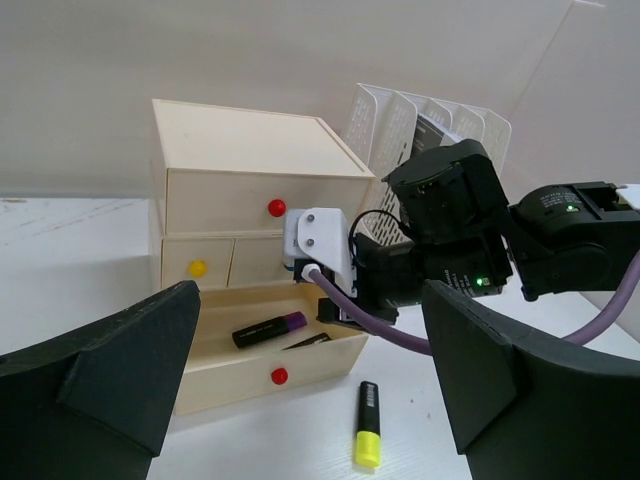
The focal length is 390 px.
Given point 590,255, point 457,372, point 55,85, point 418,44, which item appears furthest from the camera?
point 418,44

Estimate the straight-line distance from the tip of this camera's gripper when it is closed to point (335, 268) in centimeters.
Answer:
13.5

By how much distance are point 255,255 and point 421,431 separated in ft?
0.969

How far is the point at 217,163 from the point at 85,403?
32.1 centimetres

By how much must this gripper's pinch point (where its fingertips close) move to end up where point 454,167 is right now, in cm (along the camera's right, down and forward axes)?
(9.5, -6.9, 11.5)

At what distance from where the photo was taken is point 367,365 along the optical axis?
53.6 cm

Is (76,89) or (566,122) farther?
(566,122)

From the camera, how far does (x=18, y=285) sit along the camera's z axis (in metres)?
0.490

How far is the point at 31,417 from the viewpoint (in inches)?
2.58

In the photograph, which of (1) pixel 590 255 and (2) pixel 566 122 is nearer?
(1) pixel 590 255

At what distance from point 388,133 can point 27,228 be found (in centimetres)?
61.1

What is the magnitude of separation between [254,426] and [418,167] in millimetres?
325

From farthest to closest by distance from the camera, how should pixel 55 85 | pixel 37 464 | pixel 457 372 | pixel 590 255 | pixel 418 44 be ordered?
pixel 418 44
pixel 55 85
pixel 590 255
pixel 457 372
pixel 37 464

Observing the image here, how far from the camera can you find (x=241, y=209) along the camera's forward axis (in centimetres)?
40.4

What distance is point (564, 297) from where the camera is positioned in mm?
824

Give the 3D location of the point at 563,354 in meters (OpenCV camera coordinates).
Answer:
(0.046, 0.021, 0.075)

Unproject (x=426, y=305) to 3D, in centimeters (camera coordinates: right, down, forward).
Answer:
(3.7, 2.2, 14.1)

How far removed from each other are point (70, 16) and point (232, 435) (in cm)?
58.6

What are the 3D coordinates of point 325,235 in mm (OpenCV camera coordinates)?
(2, -8, 290)

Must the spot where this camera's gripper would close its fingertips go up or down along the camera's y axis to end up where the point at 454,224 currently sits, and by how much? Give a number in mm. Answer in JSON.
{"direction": "up", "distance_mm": 31}

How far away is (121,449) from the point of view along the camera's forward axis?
93 millimetres

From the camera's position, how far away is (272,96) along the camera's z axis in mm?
714

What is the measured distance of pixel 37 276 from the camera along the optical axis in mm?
509

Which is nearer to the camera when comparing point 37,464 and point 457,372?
point 37,464

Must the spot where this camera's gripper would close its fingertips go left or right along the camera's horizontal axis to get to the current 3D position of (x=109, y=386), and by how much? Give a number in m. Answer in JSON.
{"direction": "left", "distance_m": 0.043}

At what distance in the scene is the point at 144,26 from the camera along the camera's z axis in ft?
1.873

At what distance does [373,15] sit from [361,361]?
0.591 metres
